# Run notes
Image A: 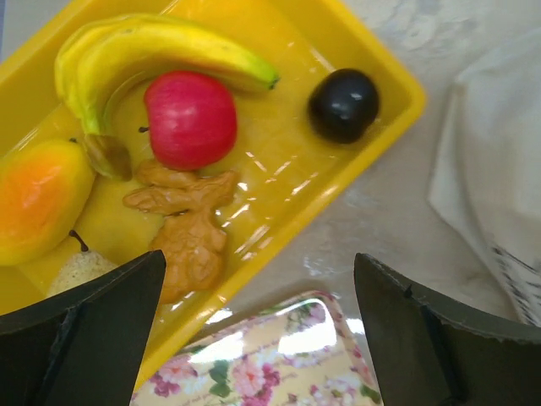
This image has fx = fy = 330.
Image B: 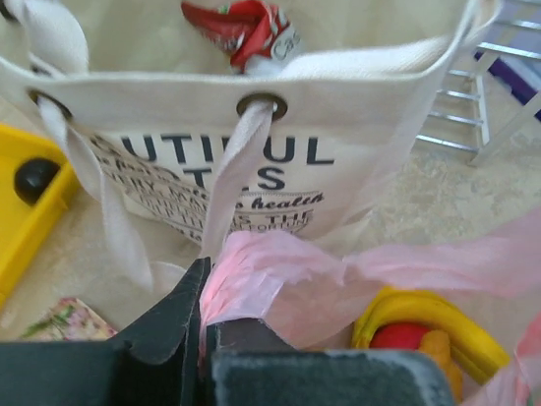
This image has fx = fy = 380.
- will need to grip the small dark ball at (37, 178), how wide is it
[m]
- About 0.042 m
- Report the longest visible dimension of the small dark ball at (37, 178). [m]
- About 0.059 m
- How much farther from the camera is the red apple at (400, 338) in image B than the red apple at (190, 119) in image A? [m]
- 0.135 m
